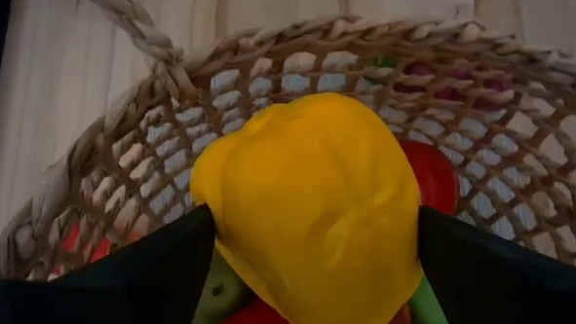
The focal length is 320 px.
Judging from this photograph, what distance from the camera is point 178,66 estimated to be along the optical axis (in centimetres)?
13.2

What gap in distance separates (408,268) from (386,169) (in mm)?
32

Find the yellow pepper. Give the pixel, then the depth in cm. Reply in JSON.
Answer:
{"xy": [313, 200], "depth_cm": 8.5}

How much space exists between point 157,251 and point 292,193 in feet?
0.117

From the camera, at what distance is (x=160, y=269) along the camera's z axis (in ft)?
0.222

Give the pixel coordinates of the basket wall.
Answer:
[124, 185]

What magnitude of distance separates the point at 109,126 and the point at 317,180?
3.77 inches

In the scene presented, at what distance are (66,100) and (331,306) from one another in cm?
37.8

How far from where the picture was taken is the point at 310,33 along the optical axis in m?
0.148

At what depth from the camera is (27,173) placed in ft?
1.093

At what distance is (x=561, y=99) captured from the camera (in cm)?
14.7

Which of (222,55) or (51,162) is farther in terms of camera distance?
(51,162)

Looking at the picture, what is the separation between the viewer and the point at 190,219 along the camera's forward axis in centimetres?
9.1

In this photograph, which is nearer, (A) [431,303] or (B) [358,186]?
(B) [358,186]

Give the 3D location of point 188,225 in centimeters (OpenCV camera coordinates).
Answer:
(-2.7, 1.7, 8.6)

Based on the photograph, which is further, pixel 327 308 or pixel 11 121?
pixel 11 121

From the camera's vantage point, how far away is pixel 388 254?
93mm

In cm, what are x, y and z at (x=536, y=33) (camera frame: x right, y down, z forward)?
(25.8, -13.4, 32.5)

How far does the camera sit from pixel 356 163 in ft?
0.296
